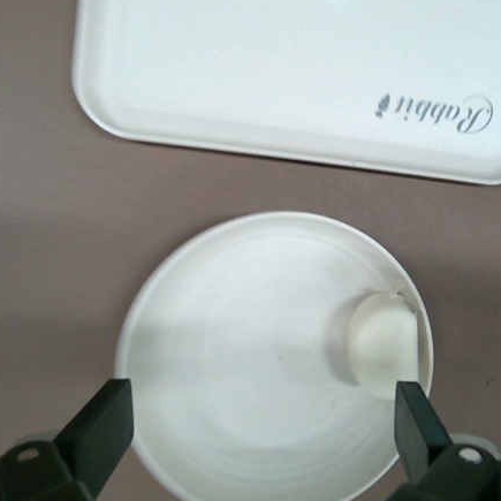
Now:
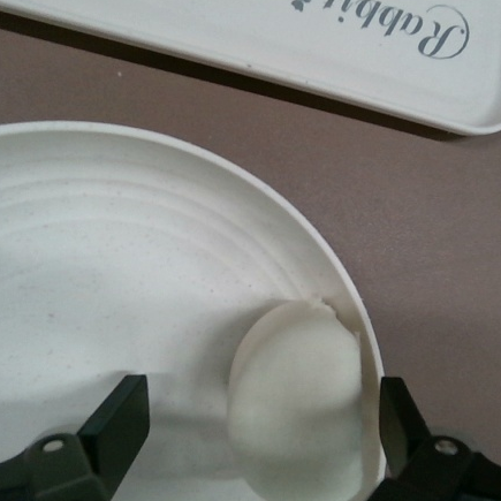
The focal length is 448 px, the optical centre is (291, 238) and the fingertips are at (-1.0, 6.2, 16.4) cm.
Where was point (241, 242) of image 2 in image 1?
[350, 261]
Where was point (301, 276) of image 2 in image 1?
[384, 278]
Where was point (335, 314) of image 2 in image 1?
[404, 300]
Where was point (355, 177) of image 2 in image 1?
[416, 215]
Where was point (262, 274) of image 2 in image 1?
[362, 277]
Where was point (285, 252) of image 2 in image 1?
[375, 266]
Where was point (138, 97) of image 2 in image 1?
[290, 182]
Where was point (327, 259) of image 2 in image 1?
[399, 272]
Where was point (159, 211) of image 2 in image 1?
[306, 247]
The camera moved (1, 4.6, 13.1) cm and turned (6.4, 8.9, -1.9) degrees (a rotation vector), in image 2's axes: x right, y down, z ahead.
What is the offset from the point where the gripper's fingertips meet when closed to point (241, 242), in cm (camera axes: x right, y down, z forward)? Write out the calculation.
Same point in image 1: (350, 261)
Lens distortion: small
With the camera's turn undone = (350, 261) rotated by (-6.4, -8.9, 1.9) degrees = (279, 312)
Parallax in y = 312 - 242 = 70 px
Pixels from centre = 312 - 238 = 74 px
Depth = (focal length * move down - pixels from centre * move ahead) / parallax = (448 * 4.6 - 74 * 13.1) / 70 = (2060.8 - 969.4) / 70 = 1091.4 / 70 = 15.6 cm
Right of the camera = (x - centre x) * depth / focal length = (241 - 291) * 15.6 / 448 = -1.7 cm
Down from the camera = (y - centre y) * depth / focal length = (242 - 238) * 15.6 / 448 = 0.1 cm
Offset = (right, down, depth) - fingertips = (-1.7, 0.1, 15.6) - (-1.0, 6.2, 16.4) = (-0.7, -6.1, -0.8) cm
Between the fingers? no
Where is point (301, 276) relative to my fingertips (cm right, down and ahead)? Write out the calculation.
Same point in image 1: (384, 278)
Lens distortion: small
With the camera's turn undone = (384, 278) rotated by (-6.4, -8.9, 1.9) degrees = (312, 330)
Parallax in y = 330 - 276 = 54 px
Pixels from centre = 330 - 238 = 92 px
Depth = (focal length * move down - pixels from centre * move ahead) / parallax = (448 * 4.6 - 92 * 13.1) / 54 = (2060.8 - 1205.2) / 54 = 855.6 / 54 = 15.8 cm
Right of the camera = (x - centre x) * depth / focal length = (301 - 291) * 15.8 / 448 = 0.4 cm
Down from the camera = (y - centre y) * depth / focal length = (276 - 238) * 15.8 / 448 = 1.3 cm
Offset = (right, down, depth) - fingertips = (0.4, 1.3, 15.8) - (-1.0, 6.2, 16.4) = (1.4, -4.9, -0.6) cm
Between the fingers? no
